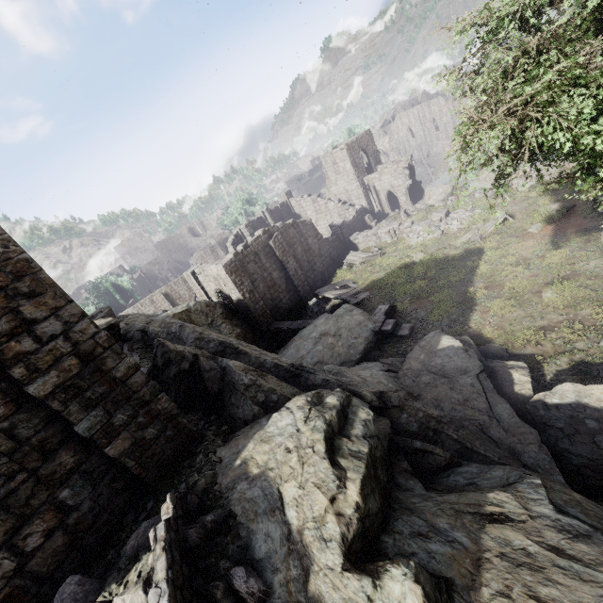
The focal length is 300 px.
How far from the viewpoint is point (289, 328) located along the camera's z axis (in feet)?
71.8

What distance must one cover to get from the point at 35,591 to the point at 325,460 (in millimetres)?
4937

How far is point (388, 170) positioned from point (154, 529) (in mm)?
38069

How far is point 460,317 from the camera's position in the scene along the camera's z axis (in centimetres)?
1517

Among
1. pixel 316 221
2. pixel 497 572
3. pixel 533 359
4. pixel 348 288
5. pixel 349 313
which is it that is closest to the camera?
pixel 497 572

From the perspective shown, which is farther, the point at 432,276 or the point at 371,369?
the point at 432,276

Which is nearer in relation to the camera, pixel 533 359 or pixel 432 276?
pixel 533 359

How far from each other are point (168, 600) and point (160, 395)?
11.3 ft

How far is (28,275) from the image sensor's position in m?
4.75

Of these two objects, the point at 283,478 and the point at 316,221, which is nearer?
the point at 283,478

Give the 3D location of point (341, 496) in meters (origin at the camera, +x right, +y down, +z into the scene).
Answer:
(0.58, 2.84, 4.39)

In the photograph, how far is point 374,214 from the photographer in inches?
1565

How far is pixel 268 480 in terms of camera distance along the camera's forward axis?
5098 mm

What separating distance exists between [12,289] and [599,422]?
1222 cm

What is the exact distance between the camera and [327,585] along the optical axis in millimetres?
3553

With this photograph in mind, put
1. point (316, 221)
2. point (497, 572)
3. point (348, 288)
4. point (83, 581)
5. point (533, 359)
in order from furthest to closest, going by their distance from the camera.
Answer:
point (316, 221) > point (348, 288) > point (533, 359) > point (83, 581) > point (497, 572)

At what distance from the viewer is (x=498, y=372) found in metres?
10.2

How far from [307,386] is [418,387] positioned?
14.4ft

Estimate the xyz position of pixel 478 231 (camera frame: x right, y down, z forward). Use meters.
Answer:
(12.52, -4.98, 21.38)

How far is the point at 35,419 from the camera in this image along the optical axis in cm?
490

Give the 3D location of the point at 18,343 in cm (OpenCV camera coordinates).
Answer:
(-430, 64, 457)

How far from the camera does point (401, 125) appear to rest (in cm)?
6819

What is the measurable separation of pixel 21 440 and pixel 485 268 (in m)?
20.0
